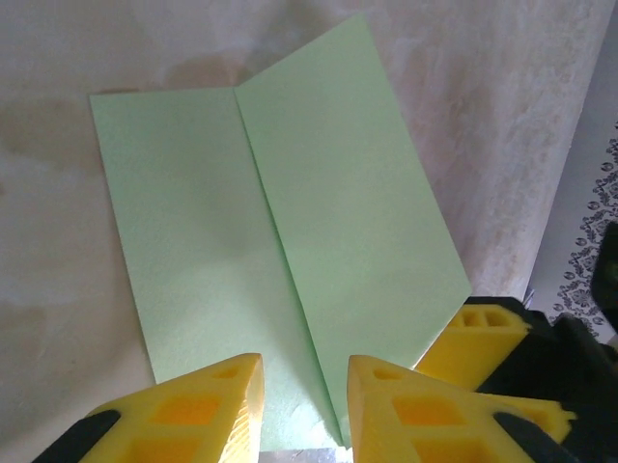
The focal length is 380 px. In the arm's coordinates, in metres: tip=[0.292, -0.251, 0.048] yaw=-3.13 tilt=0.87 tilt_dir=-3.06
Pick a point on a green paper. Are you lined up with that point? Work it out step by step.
Green paper: at (215, 294)
Going straight down, the gripper lands at: (218, 319)
Offset right in the picture ≈ 0.000 m
Offset up in the picture ≈ 0.009 m
Picture right, in the arm's axes = (cos(yaw), sin(yaw)) = (cos(-3.13), sin(-3.13)) = (-1.000, -0.012)
Picture up, in the arm's axes = (-sin(yaw), cos(yaw)) = (0.012, -1.000)
Move = offset right × picture right + offset up × picture up = 0.000 × (-1.000, -0.012) + 0.009 × (0.012, -1.000) = (0.000, -0.009) m
New position = tip + move = (0.292, -0.251) + (0.000, -0.009) = (0.292, -0.260) m
Length of the move = √(0.000² + (-0.009)²) = 0.009 m
Lined up (within 0.02 m)? 0.009 < 0.02, so yes
